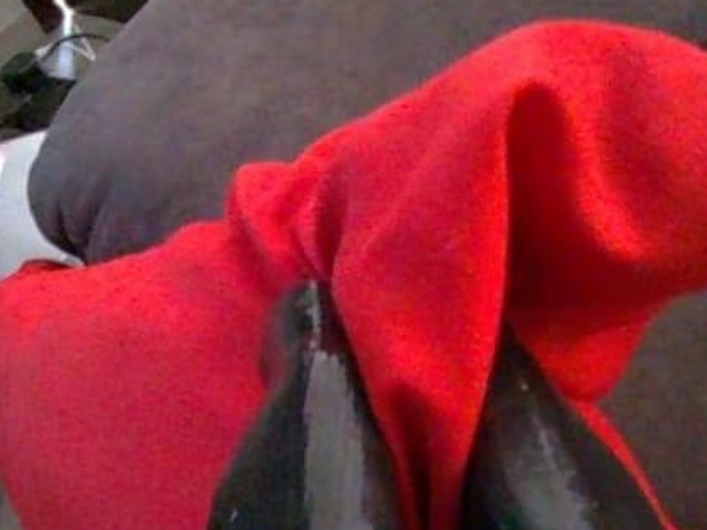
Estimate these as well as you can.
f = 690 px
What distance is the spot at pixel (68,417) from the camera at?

~12.3cm

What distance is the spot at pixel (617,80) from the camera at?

~7.1cm

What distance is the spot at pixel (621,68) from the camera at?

~7.1cm

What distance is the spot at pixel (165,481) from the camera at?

~11.0cm

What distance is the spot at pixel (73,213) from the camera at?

~29.2cm

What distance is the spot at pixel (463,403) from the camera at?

~6.3cm

